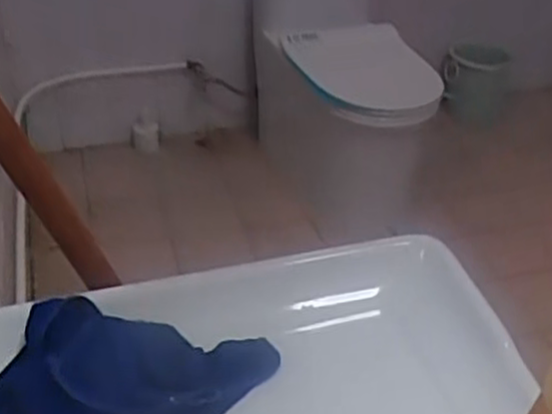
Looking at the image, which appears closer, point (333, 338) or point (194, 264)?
point (333, 338)

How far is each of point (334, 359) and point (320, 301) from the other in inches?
2.13

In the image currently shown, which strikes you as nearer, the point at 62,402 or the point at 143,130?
the point at 62,402

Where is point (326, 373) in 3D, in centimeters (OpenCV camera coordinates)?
(3.9, 13.0, 57.4)

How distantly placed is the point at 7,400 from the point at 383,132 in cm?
190.2

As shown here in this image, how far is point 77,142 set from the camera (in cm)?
286.3

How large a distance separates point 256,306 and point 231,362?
5.9cm

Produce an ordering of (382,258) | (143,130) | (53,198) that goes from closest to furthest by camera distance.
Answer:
(382,258)
(53,198)
(143,130)

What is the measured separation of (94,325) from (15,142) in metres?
0.20

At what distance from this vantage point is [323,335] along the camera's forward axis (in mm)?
595

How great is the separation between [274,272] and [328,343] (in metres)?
0.08

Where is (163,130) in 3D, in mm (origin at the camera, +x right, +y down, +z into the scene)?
(-431, -294, 2913)

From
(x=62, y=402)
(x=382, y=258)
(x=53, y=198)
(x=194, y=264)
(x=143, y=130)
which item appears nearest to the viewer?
(x=62, y=402)

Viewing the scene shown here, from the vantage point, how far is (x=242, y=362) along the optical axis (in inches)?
23.01

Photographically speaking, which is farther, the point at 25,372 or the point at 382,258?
the point at 382,258

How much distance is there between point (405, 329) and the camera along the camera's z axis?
0.59 meters

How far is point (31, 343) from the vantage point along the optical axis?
0.56 metres

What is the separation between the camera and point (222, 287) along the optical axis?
0.64 m

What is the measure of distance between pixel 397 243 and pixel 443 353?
12.2 centimetres

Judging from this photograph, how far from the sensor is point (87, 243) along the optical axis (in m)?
0.78

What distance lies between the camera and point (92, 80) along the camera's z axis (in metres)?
2.77

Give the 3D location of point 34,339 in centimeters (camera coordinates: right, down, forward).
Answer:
(-17.9, 9.9, 56.5)

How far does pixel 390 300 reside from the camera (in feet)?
2.00
